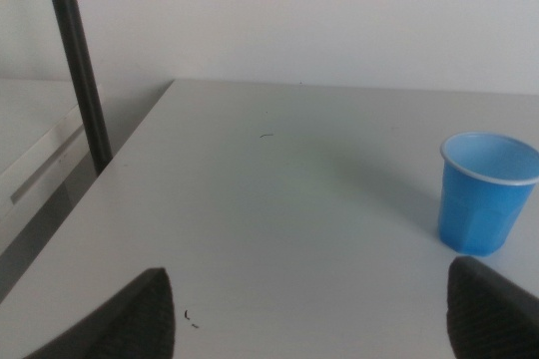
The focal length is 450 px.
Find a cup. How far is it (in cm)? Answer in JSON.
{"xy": [489, 194], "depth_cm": 31.4}
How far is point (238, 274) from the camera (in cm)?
33.1
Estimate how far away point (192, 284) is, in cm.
32.2
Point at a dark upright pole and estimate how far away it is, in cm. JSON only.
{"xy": [85, 85], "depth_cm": 42.0}
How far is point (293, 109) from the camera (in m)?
0.580
